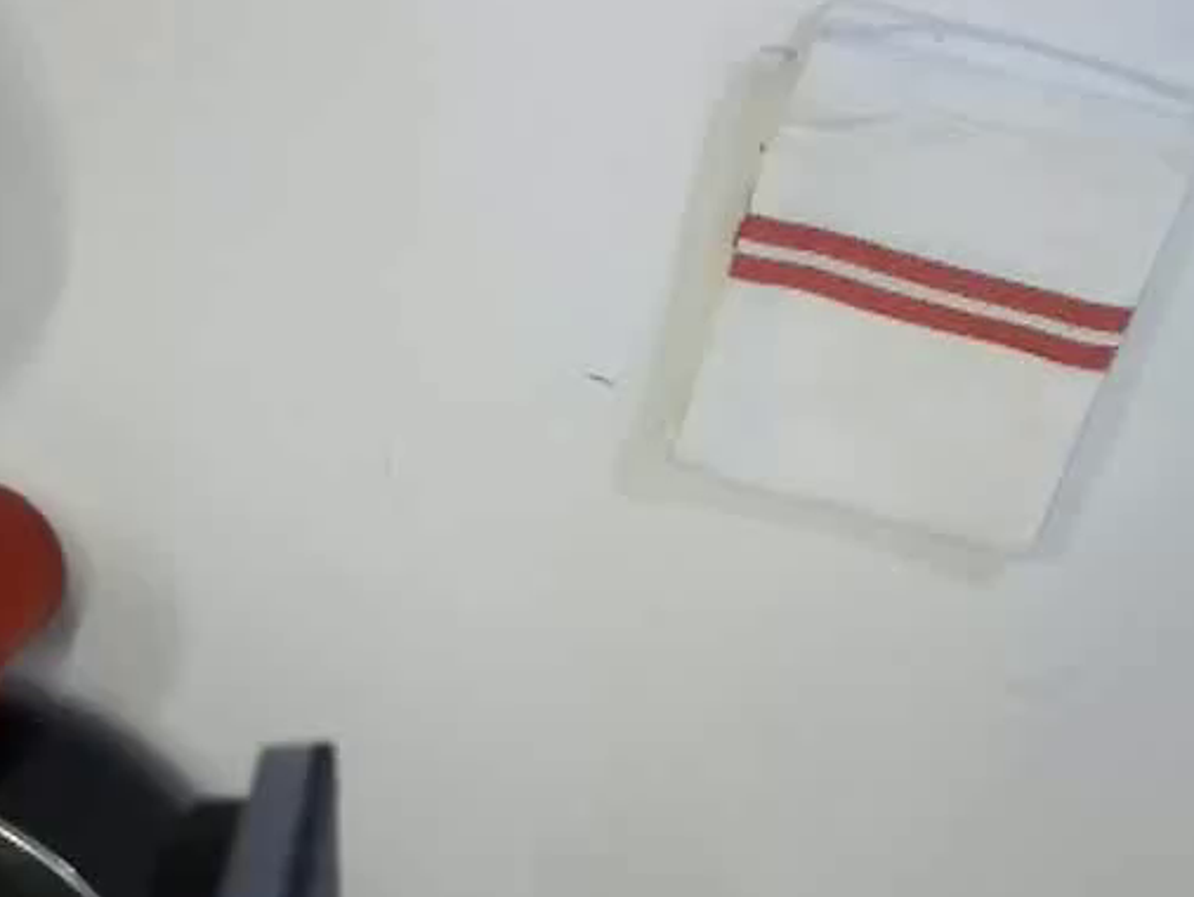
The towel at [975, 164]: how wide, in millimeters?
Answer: 147
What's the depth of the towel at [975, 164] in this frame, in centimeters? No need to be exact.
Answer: 62
